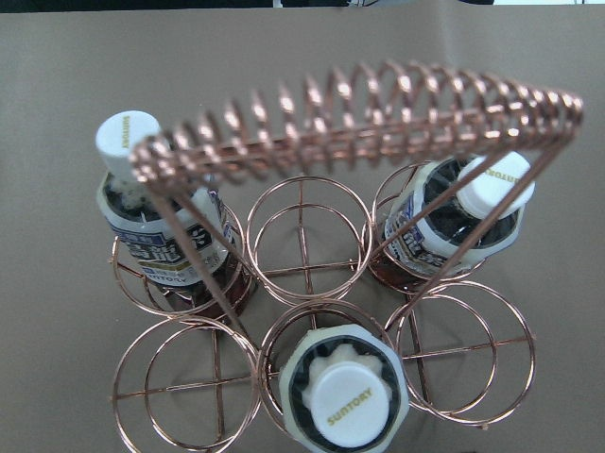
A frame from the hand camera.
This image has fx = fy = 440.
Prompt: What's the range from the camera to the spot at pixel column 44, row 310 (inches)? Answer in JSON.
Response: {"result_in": 15.5}

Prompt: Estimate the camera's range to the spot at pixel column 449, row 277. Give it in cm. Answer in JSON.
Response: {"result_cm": 35.8}

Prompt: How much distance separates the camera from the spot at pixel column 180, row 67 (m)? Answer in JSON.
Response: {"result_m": 0.476}

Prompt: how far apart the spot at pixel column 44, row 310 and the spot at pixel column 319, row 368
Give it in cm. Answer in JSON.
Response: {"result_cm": 31.2}

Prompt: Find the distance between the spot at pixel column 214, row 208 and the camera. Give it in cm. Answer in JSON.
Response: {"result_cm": 25.8}

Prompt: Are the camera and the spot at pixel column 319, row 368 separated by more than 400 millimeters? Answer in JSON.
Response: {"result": false}

